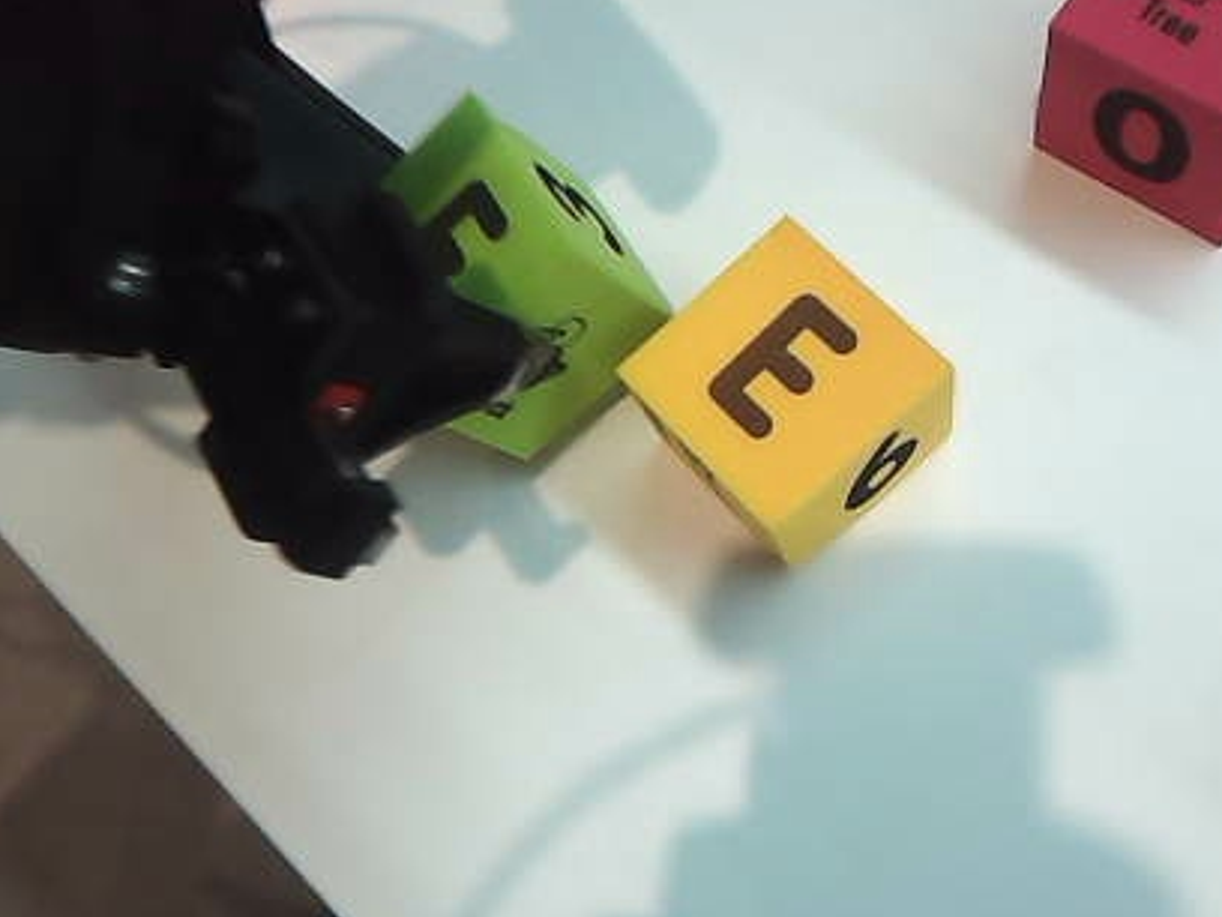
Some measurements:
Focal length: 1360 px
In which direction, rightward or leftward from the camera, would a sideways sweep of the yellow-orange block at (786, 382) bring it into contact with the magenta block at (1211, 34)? Rightward
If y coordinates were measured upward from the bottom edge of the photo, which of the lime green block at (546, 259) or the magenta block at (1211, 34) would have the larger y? The magenta block
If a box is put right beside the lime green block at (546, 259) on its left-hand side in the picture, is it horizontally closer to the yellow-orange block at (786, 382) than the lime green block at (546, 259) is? No
